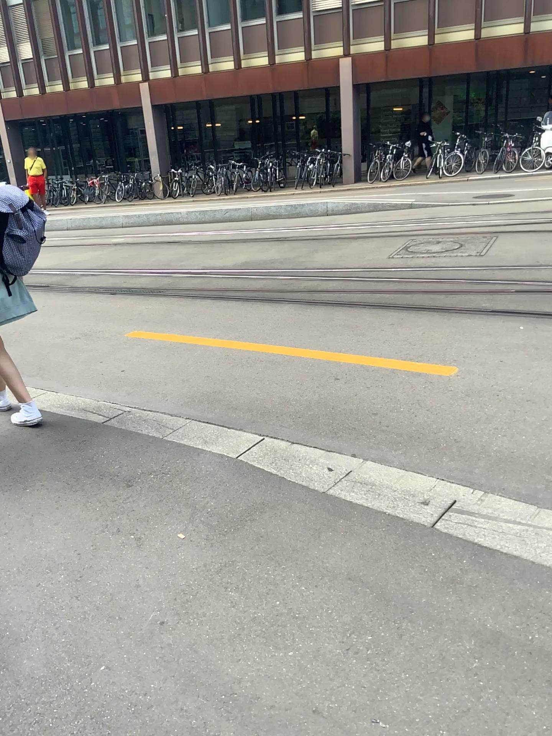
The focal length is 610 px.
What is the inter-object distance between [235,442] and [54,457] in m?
0.92

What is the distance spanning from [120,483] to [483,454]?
1706mm

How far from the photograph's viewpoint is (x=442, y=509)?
249 centimetres

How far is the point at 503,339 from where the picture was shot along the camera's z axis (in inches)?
174

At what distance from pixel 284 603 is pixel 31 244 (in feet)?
7.79

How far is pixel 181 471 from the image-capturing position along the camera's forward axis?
9.39 feet

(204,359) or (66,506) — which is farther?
(204,359)

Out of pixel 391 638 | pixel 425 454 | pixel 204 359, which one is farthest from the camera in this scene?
pixel 204 359

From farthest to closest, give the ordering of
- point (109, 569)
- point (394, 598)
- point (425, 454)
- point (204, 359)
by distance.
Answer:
point (204, 359)
point (425, 454)
point (109, 569)
point (394, 598)

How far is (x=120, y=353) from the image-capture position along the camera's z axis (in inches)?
196

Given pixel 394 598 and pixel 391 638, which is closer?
pixel 391 638

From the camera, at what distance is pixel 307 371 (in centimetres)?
421

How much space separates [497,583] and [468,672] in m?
0.41

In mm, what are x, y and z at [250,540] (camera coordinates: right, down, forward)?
(-94, 690, 2336)

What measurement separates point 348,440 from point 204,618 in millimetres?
1423

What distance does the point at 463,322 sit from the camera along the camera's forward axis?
16.3 ft

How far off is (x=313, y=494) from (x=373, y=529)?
1.16 ft

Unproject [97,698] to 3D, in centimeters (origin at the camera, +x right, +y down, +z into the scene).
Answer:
(-49, 94, 169)

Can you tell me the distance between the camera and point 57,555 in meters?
2.32

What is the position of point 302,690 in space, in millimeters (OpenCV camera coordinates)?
(74, 905, 1676)

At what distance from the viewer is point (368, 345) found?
4656 millimetres

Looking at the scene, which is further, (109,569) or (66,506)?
(66,506)

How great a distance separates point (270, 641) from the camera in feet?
6.08
